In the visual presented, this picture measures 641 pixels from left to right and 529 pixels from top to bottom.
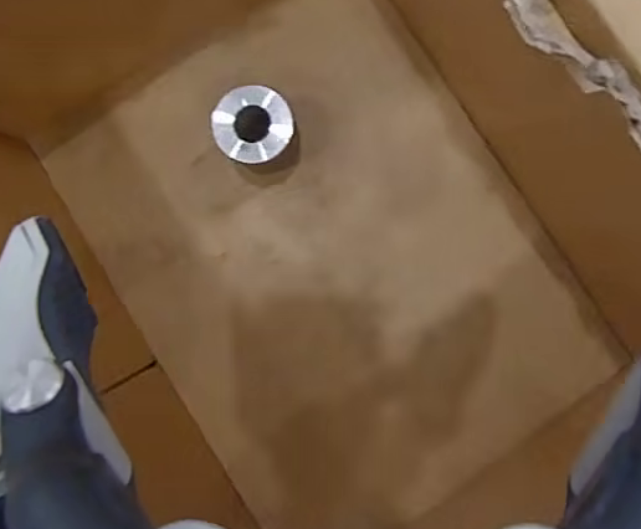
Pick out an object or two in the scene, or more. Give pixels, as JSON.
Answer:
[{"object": "metal ring", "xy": [250, 124]}]

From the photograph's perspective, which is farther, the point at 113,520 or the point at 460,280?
the point at 460,280

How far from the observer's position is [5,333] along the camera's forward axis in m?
0.10

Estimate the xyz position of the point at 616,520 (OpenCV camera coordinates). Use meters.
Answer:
(0.034, 0.030, 0.068)

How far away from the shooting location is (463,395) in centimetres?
32.6

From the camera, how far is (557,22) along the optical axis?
0.18 meters

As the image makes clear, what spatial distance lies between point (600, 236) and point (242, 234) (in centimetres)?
18.4

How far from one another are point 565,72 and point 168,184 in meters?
0.22

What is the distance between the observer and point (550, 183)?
0.878ft

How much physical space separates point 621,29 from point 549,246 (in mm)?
168

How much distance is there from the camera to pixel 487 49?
23.7 centimetres

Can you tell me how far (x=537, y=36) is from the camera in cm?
18.3

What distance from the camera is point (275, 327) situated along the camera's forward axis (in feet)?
1.09

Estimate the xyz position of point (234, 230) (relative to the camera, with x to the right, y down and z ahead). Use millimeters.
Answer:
(-49, -20, 331)

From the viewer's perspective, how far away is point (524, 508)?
0.27 metres

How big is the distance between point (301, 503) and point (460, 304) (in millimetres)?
134

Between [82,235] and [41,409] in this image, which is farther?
[82,235]
